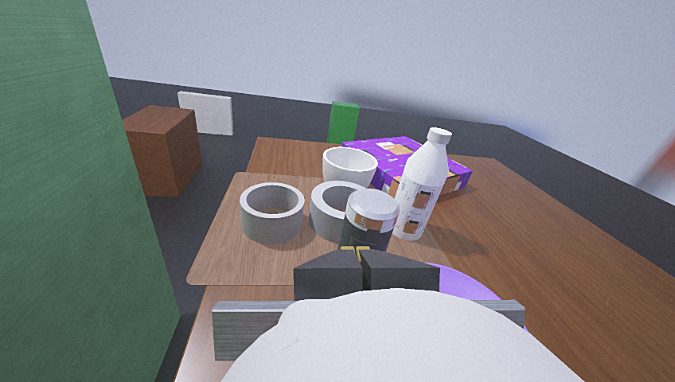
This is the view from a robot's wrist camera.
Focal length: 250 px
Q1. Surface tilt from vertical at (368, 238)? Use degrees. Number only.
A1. 0

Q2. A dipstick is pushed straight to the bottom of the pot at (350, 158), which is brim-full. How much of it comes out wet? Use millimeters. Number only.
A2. 63

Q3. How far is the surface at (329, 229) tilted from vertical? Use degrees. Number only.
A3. 0

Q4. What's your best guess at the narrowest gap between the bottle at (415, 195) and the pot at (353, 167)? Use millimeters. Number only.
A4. 69

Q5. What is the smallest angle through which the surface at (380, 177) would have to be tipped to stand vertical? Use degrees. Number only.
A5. 0

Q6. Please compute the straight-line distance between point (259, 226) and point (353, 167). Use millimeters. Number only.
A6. 273

